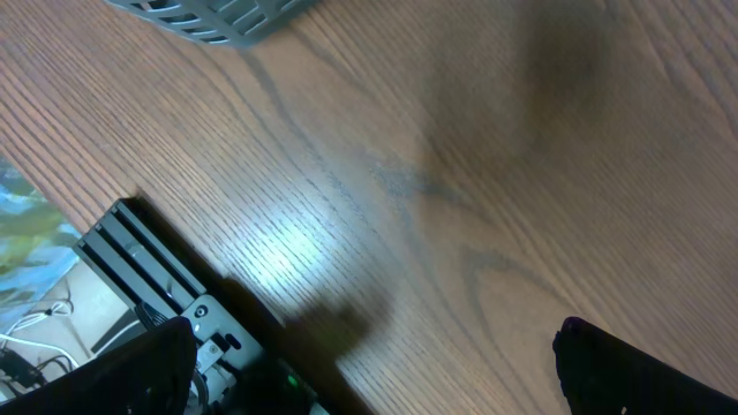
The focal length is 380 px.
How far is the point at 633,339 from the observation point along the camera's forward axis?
1.036 feet

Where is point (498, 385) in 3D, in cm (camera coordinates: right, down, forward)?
(11.0, 15.4, 32.4)

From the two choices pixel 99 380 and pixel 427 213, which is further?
pixel 427 213

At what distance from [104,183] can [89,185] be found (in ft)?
0.046

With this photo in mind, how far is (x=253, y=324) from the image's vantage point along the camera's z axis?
329mm

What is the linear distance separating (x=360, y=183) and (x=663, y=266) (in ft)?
0.865

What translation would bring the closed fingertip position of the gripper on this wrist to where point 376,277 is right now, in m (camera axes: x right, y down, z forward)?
(0.004, 0.026, 0.228)

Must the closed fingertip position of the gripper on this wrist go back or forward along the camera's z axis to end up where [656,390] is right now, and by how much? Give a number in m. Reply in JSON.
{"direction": "back", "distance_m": 0.032}

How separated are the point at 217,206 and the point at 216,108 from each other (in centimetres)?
8.4

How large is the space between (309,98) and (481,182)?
0.527 feet

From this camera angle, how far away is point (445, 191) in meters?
0.315

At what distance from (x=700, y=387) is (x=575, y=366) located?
2.7 centimetres

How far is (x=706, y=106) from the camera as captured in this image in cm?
30.1

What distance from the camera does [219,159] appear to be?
0.323m

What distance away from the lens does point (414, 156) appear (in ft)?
1.031

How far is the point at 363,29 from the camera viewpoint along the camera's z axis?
309 millimetres

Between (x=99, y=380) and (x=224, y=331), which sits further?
(x=224, y=331)

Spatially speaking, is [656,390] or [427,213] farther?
[427,213]

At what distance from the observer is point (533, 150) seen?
1.015 feet

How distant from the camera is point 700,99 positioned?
30.0 centimetres

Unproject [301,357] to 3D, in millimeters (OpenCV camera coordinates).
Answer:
(-63, 133, 331)

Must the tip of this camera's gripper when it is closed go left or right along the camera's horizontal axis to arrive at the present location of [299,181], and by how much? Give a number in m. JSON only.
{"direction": "left", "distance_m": 0.062}

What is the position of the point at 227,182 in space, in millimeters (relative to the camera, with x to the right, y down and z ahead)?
(-125, -22, 324)

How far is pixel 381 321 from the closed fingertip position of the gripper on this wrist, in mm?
239

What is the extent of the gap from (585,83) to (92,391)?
353 mm
